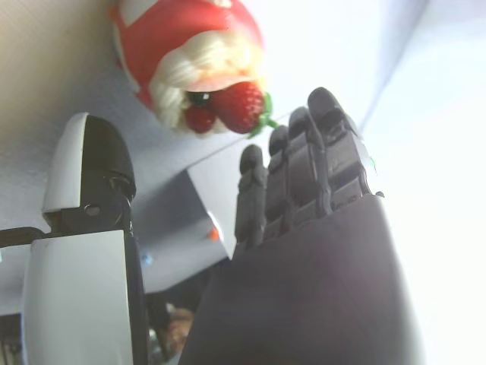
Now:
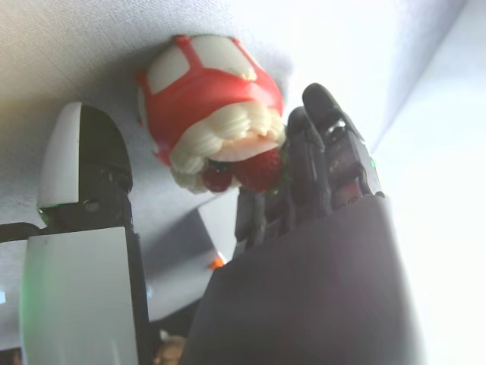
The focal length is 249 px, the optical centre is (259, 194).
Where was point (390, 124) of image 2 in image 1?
[386, 82]
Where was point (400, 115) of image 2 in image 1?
[396, 72]
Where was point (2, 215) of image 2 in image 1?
out of view
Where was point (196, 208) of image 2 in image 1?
[185, 170]
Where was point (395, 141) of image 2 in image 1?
[391, 100]
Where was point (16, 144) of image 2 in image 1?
out of view
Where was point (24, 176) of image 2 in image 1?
out of view
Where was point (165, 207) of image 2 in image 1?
[153, 166]
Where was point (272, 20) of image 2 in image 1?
out of view
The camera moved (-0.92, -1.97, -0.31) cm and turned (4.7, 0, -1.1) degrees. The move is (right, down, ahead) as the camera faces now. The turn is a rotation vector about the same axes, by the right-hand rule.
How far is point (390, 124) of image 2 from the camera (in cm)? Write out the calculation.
Same point in image 1: (386, 82)
Lens distortion: small
With the camera's turn undone = (386, 82) rotated by (-4.7, 0, 1.1) degrees = (384, 108)
Shift in y = 108 − 124 = -16 px
Pixels from centre = 108 − 194 = -86 px
Depth = (focal length × move down − pixels from centre × move ahead) ÷ shift = (249 × (-1.97) − (-86) × (-0.31)) ÷ (-16) = (-490.53 − 26.66) ÷ (-16) = -517.19 ÷ (-16) = 32.3 cm
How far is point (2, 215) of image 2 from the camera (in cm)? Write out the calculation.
Same point in image 1: out of view, so can't triangulate
Estimated depth ≈ 14.0 cm
